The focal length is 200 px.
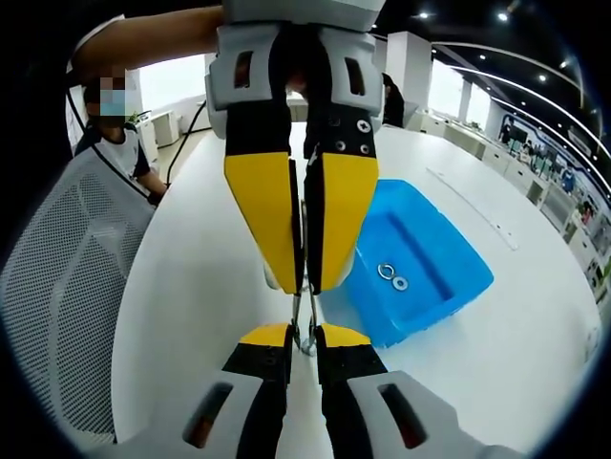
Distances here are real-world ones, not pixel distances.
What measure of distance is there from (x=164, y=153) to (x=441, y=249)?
3.92 meters

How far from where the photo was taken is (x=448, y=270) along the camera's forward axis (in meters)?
0.17

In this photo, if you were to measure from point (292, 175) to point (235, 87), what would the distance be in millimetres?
43

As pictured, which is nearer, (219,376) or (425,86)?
(219,376)

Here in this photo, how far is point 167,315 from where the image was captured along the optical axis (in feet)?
0.46

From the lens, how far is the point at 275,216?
0.199 ft

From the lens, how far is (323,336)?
88mm

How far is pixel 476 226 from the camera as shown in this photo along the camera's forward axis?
10.24 inches

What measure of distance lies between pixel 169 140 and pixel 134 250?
4061 mm

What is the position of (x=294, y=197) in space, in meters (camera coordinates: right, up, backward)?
(-0.004, 0.011, -0.064)

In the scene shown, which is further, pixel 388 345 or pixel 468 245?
pixel 468 245

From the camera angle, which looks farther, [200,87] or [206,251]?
[200,87]

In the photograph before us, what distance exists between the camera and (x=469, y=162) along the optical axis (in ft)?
1.89

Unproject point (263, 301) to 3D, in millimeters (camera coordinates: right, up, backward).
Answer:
(-38, -58, -162)

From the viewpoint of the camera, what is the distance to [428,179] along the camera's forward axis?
14.73 inches

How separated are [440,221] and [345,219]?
0.564 feet

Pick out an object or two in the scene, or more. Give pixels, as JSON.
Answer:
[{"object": "tweezers", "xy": [312, 312]}]

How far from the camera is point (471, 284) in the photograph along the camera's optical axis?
0.456 feet
